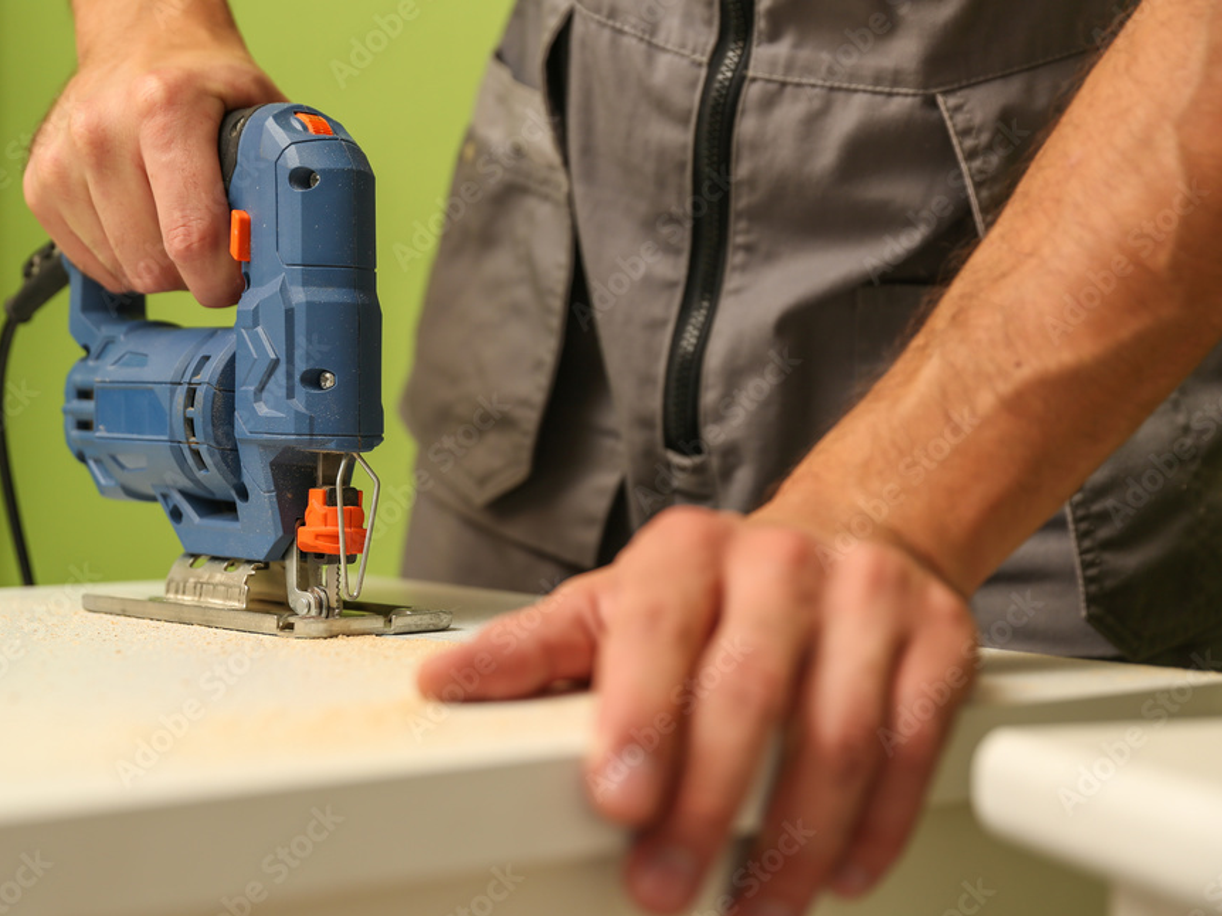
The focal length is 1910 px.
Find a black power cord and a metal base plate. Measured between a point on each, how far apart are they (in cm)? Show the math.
Black power cord: at (20, 314), depth ≈ 88.7 cm
Metal base plate: at (277, 617), depth ≈ 69.3 cm
Gap across the image ≈ 19.4 cm
Depth gap = 88.7 − 69.3 = 19.4 cm
Straight-line distance = √(gap across the image² + depth gap²) = √(19.4² + 19.4²) = 27.4 cm
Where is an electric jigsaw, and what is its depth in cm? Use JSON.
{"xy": [254, 397], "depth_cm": 68.7}
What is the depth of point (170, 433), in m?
0.724
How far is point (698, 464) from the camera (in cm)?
82.0
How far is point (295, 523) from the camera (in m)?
0.701
